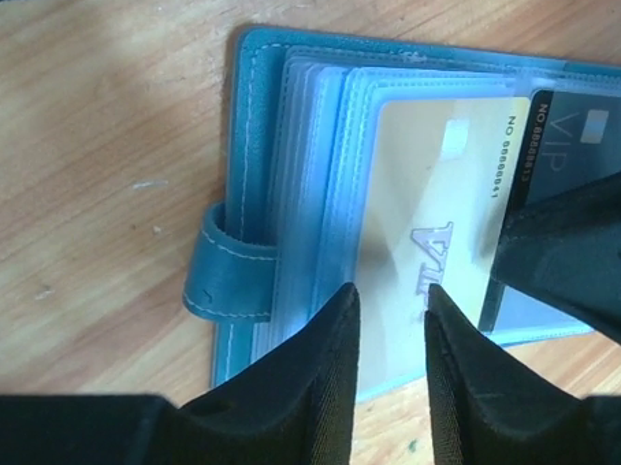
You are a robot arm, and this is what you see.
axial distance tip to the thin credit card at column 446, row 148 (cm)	3.0
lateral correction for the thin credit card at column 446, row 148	right
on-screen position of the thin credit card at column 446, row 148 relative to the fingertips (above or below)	above
